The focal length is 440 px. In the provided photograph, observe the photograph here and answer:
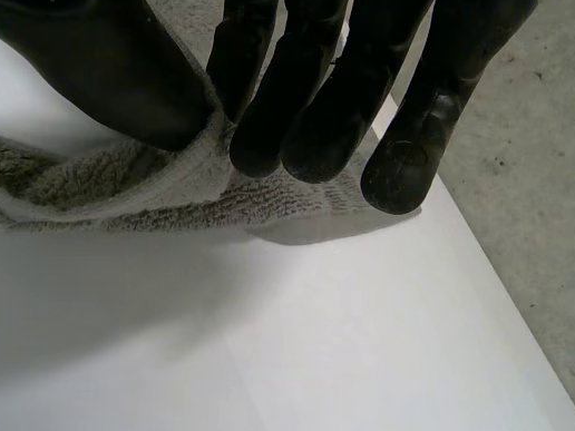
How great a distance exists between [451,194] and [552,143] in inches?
5.33

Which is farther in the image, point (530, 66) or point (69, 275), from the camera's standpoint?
point (530, 66)

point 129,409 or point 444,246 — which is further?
point 444,246

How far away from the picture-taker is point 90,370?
0.410ft

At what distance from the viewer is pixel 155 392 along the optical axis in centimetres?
13.6

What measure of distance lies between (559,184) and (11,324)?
62.6 centimetres

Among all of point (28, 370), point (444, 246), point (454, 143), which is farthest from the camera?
point (454, 143)

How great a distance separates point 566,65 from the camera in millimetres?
558

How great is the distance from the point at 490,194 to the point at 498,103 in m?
0.122

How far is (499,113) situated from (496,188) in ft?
0.331

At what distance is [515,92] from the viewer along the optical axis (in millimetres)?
588

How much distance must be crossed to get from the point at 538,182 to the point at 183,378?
57.6cm

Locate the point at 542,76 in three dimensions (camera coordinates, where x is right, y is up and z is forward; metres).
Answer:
(0.320, 0.176, 0.572)

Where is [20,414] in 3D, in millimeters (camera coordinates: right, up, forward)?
(-69, -52, 108)

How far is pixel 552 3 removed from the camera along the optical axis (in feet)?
1.836

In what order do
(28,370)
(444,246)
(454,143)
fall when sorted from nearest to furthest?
1. (28,370)
2. (444,246)
3. (454,143)

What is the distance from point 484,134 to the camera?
0.612 m

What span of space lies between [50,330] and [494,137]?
0.611m

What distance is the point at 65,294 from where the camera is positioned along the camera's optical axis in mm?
129

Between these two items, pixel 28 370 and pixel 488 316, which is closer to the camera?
pixel 28 370

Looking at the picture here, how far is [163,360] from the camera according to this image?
0.470 ft

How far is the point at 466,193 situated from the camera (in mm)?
631

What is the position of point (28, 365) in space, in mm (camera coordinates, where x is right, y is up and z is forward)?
(-70, -41, 114)
